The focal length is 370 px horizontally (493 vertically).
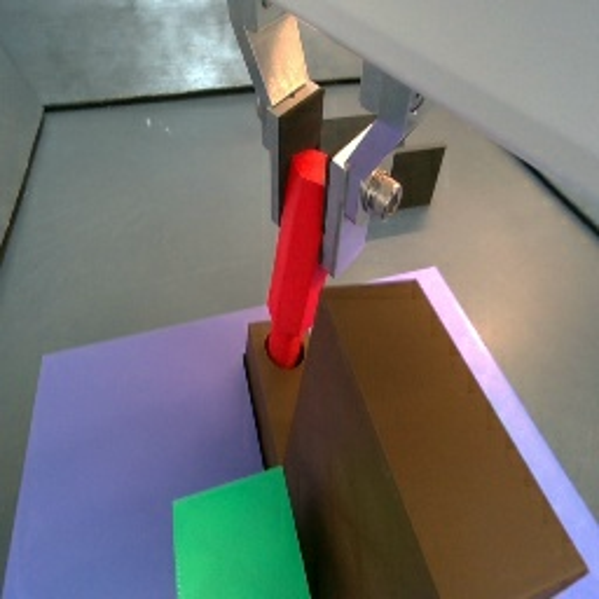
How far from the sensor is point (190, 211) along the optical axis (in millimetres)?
346

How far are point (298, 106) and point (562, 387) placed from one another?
24.8 cm

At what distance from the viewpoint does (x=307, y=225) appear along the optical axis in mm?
140

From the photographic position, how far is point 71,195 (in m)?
0.35

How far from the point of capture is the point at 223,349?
192mm

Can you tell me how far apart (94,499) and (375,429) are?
0.413 feet

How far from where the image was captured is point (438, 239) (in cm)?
34.2

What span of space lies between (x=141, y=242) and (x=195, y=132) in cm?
16.0

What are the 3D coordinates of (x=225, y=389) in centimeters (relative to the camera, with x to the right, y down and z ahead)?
(-3.2, 3.2, 17.9)

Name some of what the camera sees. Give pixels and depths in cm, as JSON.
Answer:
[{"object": "brown block", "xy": [396, 448], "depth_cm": 7.7}, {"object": "lavender board", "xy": [118, 448], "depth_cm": 15.9}]

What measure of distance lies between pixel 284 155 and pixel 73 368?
13.2cm

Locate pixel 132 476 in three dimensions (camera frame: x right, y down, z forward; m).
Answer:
(-0.067, 0.055, 0.153)

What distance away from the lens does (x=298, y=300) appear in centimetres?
16.0

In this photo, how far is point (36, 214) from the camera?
33.4cm

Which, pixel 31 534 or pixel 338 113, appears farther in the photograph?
pixel 338 113

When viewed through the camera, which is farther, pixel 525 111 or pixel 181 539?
pixel 181 539

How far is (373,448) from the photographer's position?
8.0 cm
